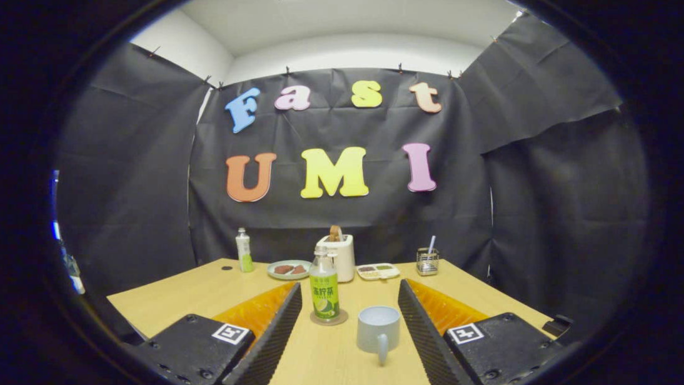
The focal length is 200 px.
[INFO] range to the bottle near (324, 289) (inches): 15.4
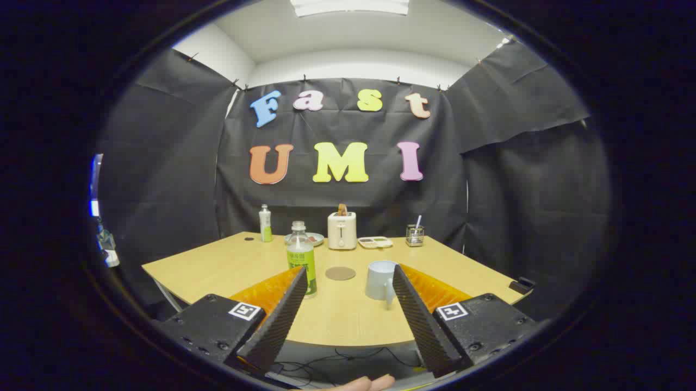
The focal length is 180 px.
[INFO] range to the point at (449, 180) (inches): 41.8
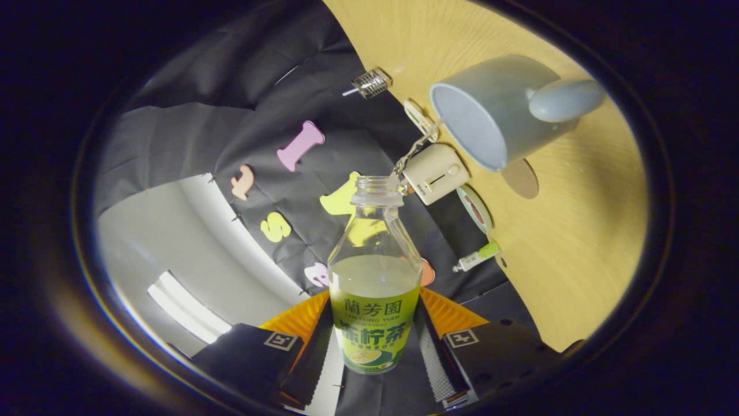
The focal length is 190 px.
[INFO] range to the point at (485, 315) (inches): 30.7
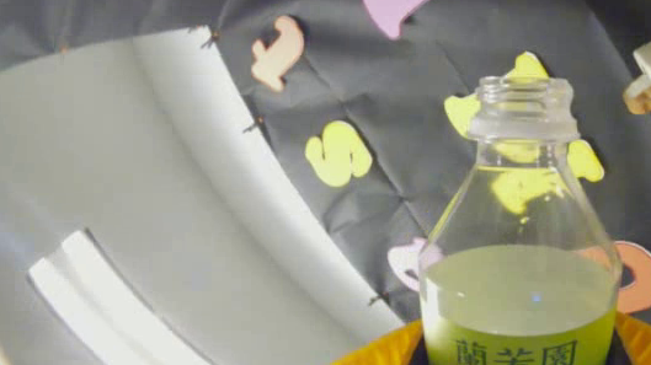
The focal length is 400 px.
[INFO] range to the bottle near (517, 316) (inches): 3.4
